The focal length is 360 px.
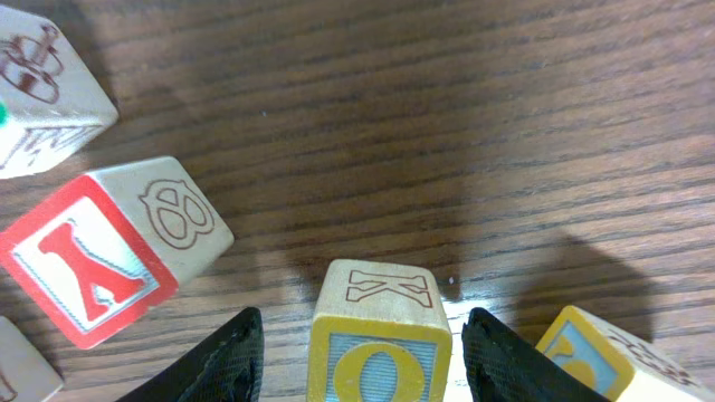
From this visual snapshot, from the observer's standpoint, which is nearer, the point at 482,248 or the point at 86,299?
the point at 86,299

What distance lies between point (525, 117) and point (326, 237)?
6.2 cm

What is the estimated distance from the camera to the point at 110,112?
0.311ft

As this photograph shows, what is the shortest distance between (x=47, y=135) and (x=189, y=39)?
0.131 ft

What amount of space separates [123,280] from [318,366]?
0.045 meters

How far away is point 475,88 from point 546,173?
0.098ft

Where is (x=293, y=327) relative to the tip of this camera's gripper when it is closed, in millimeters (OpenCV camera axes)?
(-20, 5, 16)

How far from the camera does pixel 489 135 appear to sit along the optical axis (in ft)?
0.313

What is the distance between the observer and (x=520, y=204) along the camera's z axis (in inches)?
3.90

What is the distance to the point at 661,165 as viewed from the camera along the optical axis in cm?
9.5

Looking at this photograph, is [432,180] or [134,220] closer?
[134,220]

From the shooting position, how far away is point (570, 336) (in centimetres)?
9.7

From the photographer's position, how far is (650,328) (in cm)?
10.5

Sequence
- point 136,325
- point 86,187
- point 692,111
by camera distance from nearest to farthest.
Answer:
1. point 86,187
2. point 692,111
3. point 136,325

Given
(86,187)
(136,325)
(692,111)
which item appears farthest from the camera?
(136,325)

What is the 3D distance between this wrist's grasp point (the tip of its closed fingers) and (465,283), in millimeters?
34

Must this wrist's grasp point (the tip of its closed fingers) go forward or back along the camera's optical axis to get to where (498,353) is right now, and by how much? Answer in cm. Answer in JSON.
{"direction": "back", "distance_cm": 2.3}

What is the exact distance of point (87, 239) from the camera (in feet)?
0.240

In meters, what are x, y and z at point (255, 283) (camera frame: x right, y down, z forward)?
(-0.031, 0.024, 0.108)

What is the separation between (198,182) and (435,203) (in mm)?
67

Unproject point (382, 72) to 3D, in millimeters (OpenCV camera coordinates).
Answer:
(6, -33, 93)

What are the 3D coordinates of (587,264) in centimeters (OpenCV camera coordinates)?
(6.4, 1.8, 10.2)

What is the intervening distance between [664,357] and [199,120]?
0.140 metres

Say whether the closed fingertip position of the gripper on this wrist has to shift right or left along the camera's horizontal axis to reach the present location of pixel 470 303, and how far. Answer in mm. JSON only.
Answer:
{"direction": "right", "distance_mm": 33}

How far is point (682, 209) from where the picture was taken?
9.7cm

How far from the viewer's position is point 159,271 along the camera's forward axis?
7.4 cm

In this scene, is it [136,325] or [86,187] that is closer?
[86,187]
